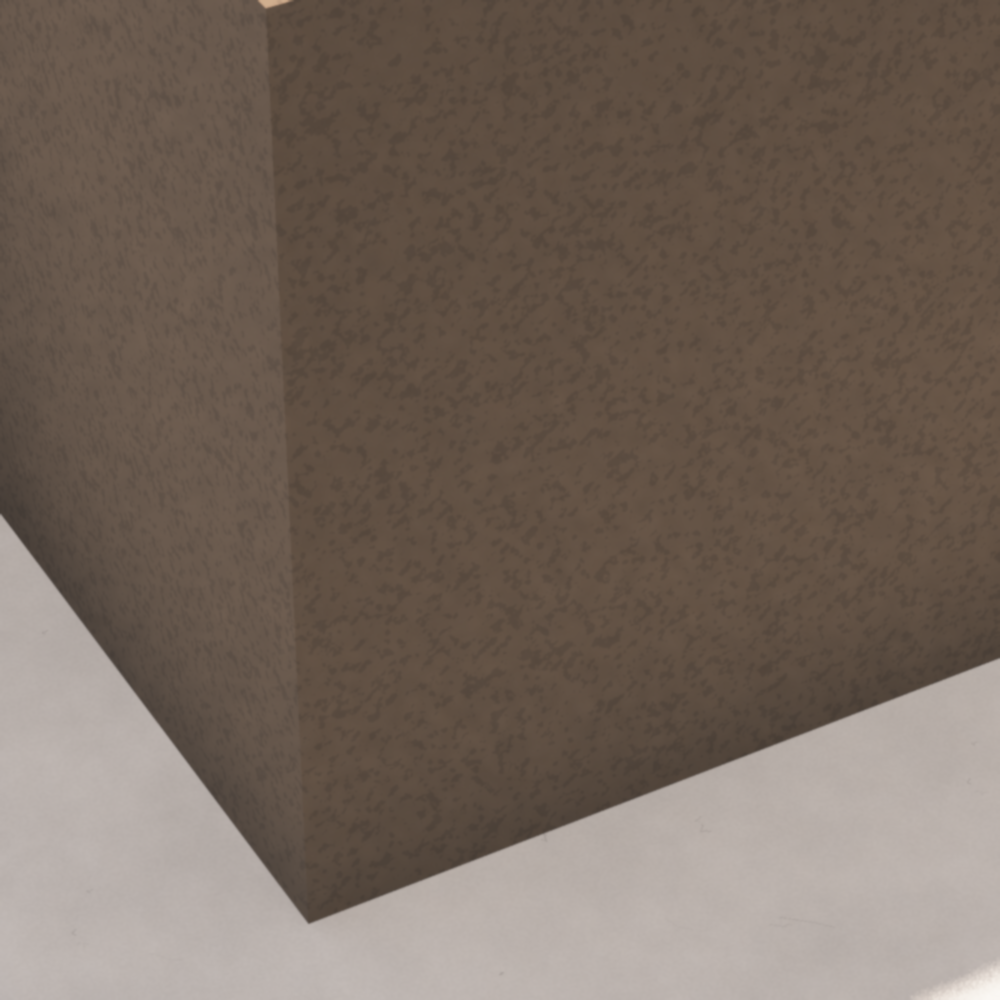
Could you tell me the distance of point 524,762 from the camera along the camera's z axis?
84.2 centimetres

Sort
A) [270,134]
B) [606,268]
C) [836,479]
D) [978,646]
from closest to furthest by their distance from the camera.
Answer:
[270,134] → [606,268] → [836,479] → [978,646]

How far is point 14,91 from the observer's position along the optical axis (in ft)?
2.754

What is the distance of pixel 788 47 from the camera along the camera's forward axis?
2.521 feet

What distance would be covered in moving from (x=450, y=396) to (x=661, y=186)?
5.7cm

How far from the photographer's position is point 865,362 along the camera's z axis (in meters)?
0.827

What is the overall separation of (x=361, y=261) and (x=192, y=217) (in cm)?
4.1

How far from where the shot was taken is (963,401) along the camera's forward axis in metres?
0.849

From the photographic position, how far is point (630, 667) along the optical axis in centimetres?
84.3

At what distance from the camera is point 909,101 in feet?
2.600

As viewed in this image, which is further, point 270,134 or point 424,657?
point 424,657

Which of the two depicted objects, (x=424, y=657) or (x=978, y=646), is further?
(x=978, y=646)

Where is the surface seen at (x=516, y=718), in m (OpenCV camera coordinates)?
(0.003, 0.045, 0.834)

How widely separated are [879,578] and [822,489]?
34 millimetres

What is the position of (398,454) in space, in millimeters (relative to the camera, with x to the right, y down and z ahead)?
(-20, -9, 776)

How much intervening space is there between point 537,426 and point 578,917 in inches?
4.41

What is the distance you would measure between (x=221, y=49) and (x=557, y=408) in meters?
0.109

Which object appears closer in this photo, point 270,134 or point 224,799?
point 270,134

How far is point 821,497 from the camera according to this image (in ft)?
2.767

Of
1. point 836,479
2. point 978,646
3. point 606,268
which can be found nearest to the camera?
point 606,268

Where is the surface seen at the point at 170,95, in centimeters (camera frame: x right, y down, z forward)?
(-6.2, -7.6, 75.7)

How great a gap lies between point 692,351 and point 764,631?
83 millimetres

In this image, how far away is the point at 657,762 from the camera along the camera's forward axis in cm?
86.4
